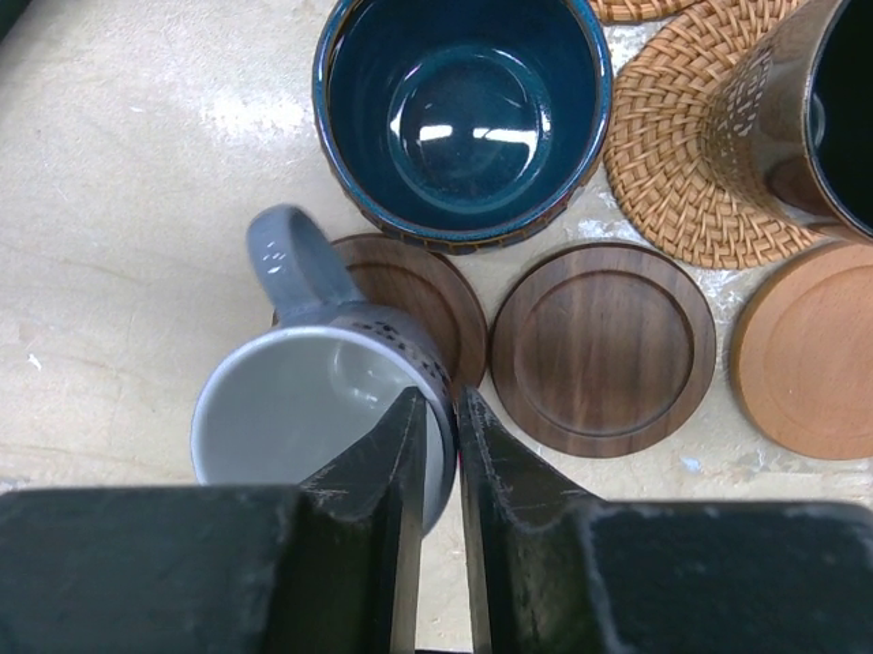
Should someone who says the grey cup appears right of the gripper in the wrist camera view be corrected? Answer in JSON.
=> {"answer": "yes"}
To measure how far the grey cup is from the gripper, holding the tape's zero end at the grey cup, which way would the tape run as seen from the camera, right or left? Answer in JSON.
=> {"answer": "right"}
